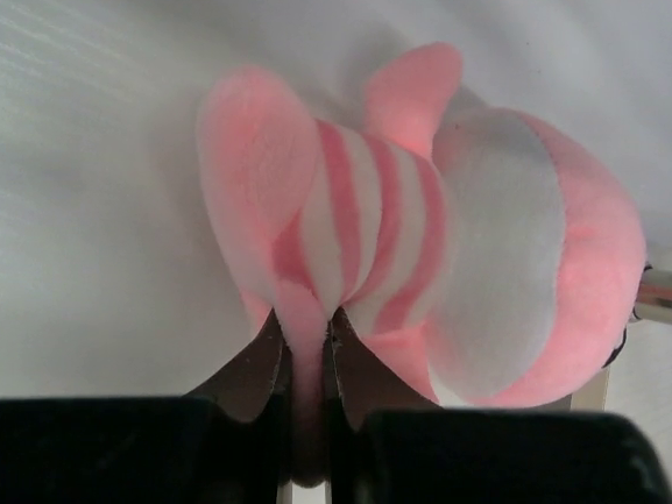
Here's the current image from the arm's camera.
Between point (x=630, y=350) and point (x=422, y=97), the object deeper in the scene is point (x=630, y=350).
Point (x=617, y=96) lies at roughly 317 mm from the camera.
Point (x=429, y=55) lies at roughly 159 mm from the camera.
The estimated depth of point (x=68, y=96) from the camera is 130 mm.
